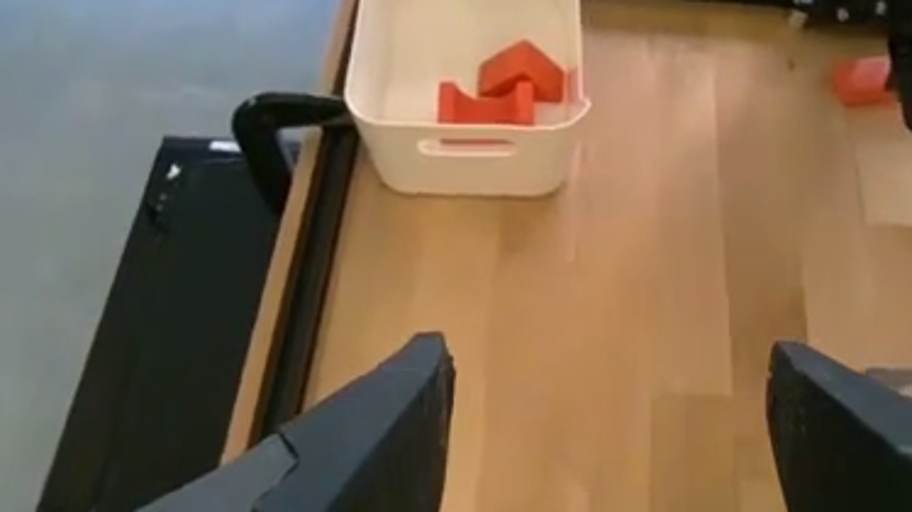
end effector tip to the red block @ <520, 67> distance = 43 centimeters
